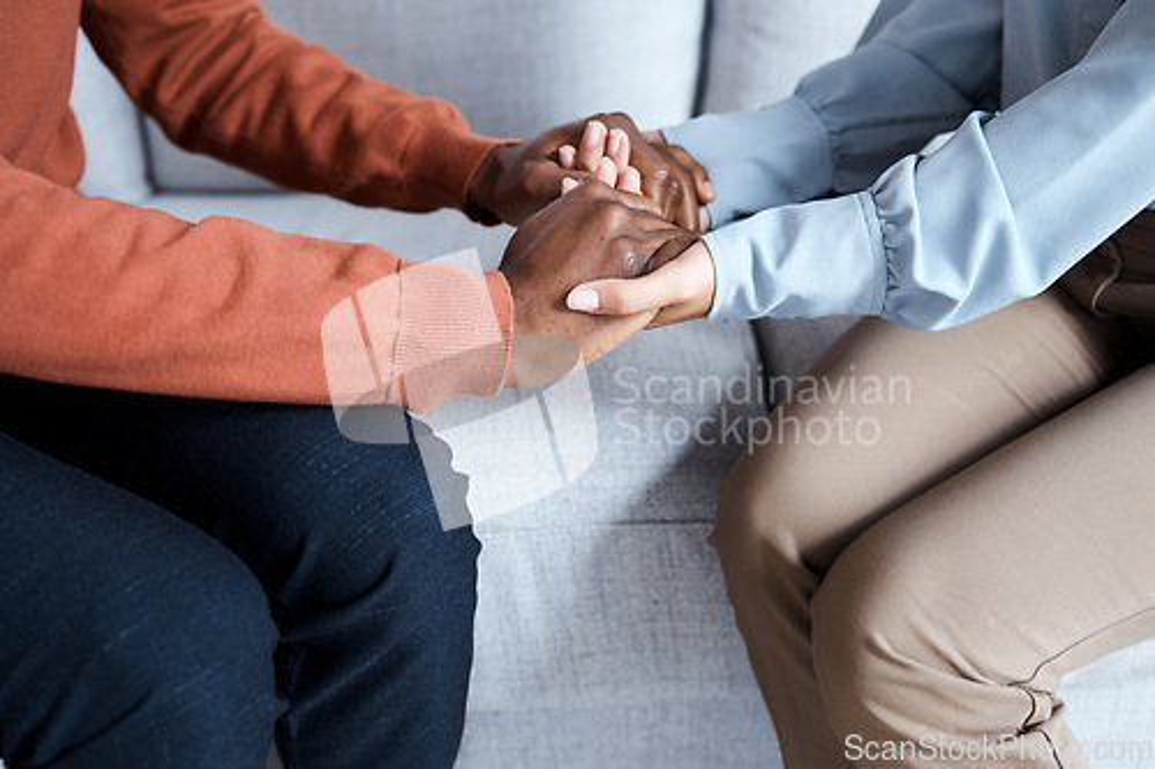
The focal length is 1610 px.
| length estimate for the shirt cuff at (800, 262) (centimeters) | 11.0 |
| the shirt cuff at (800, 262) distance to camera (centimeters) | 104.7 |
